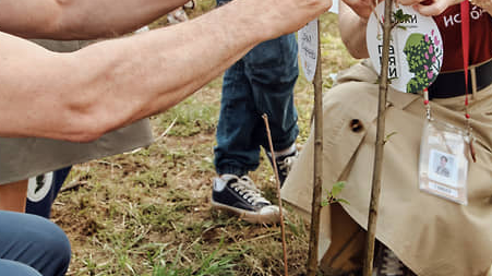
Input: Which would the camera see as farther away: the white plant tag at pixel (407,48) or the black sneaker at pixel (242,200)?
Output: The black sneaker
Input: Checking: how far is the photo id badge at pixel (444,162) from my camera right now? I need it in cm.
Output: 148 centimetres
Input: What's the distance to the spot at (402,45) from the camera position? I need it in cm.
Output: 126 centimetres
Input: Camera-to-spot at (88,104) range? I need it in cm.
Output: 108 centimetres
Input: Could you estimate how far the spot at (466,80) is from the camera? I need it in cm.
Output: 152 centimetres
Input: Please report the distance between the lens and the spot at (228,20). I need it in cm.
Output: 114 centimetres
